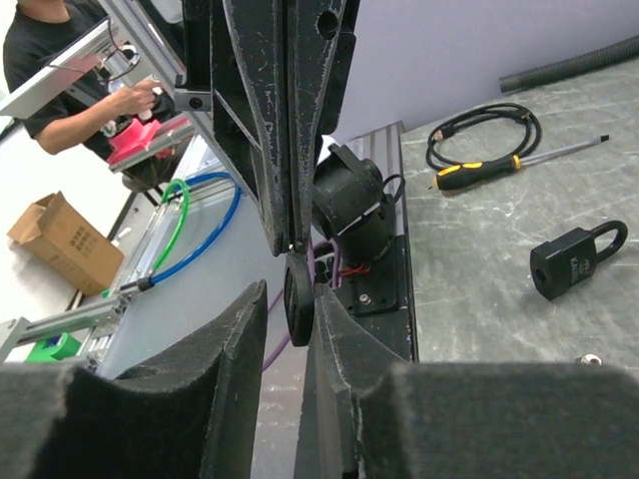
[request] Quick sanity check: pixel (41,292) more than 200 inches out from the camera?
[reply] Nope.
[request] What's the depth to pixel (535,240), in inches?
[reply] Estimated at 18.2 inches.
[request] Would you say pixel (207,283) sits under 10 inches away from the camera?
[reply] Nope.
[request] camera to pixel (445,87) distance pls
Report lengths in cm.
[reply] 70.0 centimetres.
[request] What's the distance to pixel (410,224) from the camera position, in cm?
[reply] 57.1 centimetres.
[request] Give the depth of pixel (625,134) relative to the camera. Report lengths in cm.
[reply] 50.7 centimetres, roughly.
